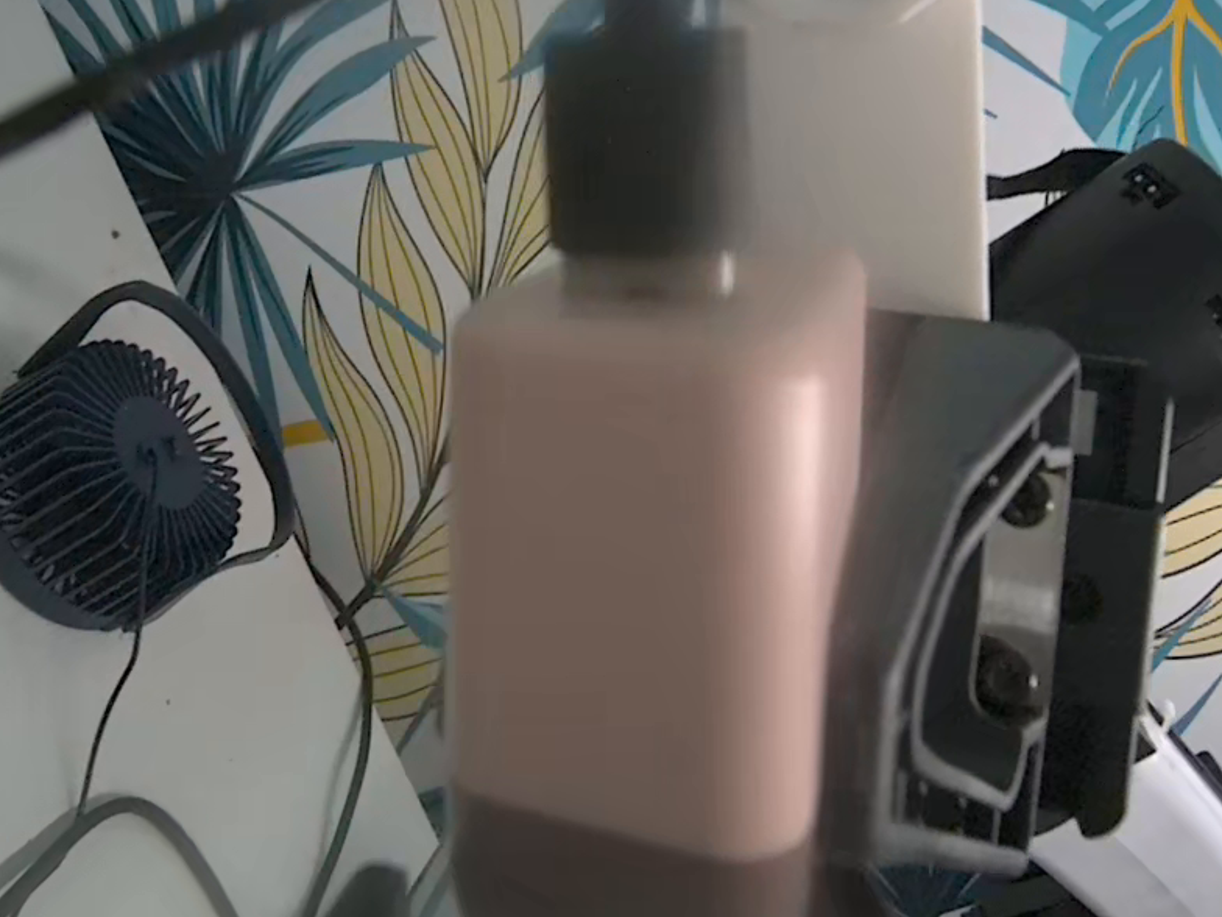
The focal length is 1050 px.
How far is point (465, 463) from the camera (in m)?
0.067
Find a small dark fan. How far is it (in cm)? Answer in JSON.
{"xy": [120, 479], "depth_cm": 50.8}
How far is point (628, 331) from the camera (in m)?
0.064
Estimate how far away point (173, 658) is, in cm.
57.4
